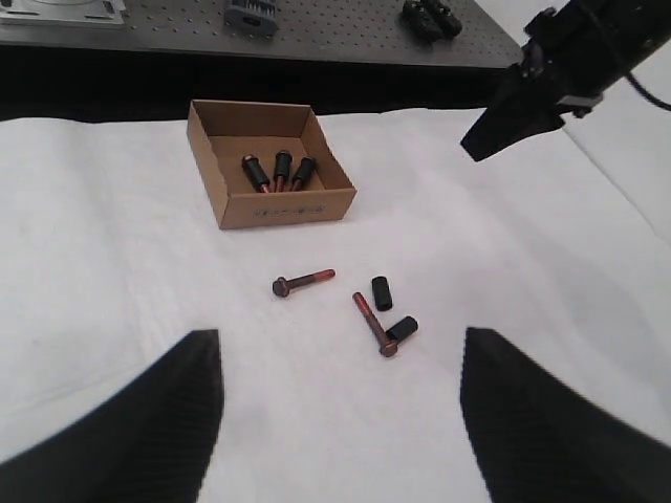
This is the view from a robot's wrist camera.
Between the box at pixel (x=284, y=210) and the spot at (x=11, y=310), which is further from where the shot was taken?

the box at pixel (x=284, y=210)

Can you see whether the spot at (x=435, y=372) or the spot at (x=11, y=247) is farther from the camera?

the spot at (x=435, y=372)

Compute the norm of the vector from the box at pixel (x=284, y=210) to the spot at (x=435, y=372).

~23.1 centimetres

What's the depth of the spot at (x=242, y=274) in this frame?

~52.5 centimetres

What is the direct line distance between the spot at (x=396, y=346) and the spot at (x=11, y=247)?

~36.5 centimetres

In terms of distance to the camera, which is greater: the spot at (x=557, y=17) or the spot at (x=409, y=170)?

the spot at (x=409, y=170)

